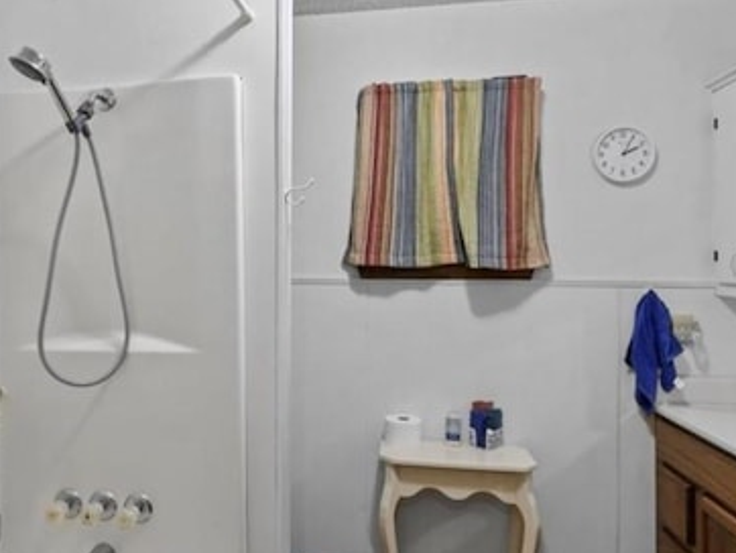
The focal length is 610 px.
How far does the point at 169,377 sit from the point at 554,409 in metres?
1.76

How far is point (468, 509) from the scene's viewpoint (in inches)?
109

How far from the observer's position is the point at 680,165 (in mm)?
2765

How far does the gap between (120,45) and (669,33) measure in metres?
2.26

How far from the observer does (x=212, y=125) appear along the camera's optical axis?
1.64 m

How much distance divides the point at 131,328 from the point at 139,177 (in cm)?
43

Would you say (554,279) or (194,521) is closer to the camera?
(194,521)

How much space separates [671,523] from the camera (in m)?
2.54

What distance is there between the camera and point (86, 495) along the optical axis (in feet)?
5.49

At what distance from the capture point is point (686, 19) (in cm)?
276

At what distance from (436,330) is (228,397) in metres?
1.35

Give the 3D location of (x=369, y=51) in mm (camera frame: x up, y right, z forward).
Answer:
(1036, -11, 2845)

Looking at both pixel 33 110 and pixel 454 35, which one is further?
pixel 454 35

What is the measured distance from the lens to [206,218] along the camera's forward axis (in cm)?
164

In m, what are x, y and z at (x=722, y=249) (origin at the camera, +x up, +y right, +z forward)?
(0.11, 1.39, 2.66)

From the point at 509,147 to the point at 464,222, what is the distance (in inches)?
14.7

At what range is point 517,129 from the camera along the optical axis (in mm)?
2740

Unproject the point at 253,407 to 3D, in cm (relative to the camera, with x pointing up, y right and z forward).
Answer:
(-37, -33, 170)

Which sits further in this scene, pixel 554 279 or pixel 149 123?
pixel 554 279

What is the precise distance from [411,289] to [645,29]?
147 cm

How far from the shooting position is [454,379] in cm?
279
